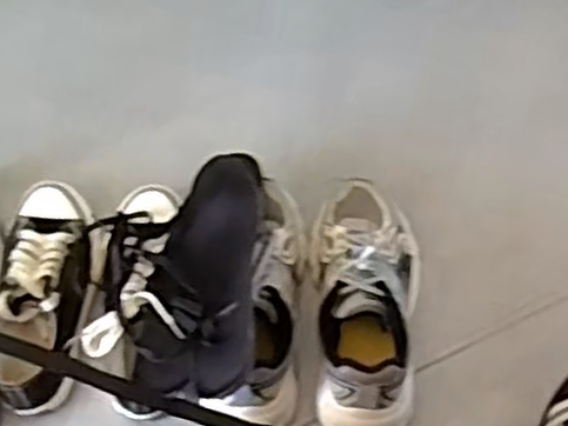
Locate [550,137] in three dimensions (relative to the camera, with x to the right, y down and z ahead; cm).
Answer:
(32.8, -9.2, 109.7)

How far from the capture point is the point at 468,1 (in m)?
1.171

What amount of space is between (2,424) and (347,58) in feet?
2.035

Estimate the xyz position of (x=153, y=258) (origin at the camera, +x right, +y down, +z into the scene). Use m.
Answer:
(-0.130, 0.046, 0.873)

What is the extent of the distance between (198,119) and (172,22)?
0.164 m

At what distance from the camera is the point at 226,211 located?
0.863 meters

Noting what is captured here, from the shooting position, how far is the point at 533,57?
113.3 cm

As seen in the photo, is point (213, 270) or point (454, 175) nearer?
point (213, 270)

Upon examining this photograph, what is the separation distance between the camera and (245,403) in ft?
2.611

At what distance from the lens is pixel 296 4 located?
1.201 metres

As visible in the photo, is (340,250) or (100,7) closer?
(340,250)

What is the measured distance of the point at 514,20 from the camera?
1150 mm

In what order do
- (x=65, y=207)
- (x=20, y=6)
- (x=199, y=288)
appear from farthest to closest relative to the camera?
(x=20, y=6)
(x=65, y=207)
(x=199, y=288)

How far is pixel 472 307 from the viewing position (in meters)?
0.917

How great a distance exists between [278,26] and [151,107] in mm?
206

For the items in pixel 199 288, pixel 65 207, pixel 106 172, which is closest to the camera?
pixel 199 288

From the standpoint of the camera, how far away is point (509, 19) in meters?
1.154

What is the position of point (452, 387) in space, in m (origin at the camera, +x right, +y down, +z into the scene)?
(0.165, 0.172, 0.854)

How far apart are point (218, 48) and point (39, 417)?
0.542 metres

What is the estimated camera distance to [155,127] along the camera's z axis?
110.3cm

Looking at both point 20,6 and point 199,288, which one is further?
point 20,6

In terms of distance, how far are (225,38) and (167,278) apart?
44.3 cm

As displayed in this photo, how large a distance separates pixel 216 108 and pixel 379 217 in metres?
0.317
